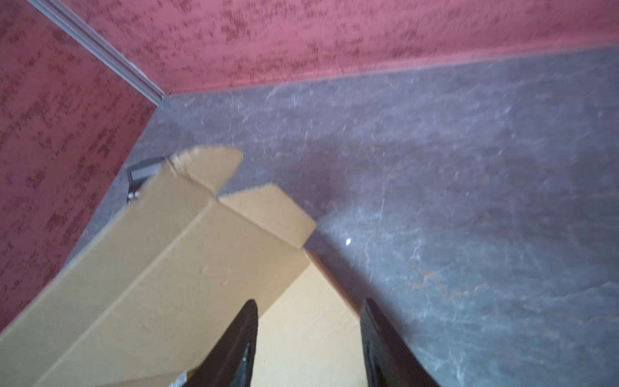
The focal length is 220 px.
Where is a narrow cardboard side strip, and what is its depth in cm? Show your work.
Position in the image: (263, 203)
Endpoints: (259, 226), (281, 189)
Span in the image = √((281 − 259)² + (226 − 189)²) = 43 px
True span ≈ 3.7 cm
Distance = focal length × true span / span in the image = 220 × 3.7 / 43 = 18.9 cm
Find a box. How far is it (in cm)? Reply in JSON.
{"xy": [125, 323], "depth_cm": 16.6}
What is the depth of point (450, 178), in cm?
27.0
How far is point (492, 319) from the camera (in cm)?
20.7
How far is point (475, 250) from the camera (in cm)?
23.3
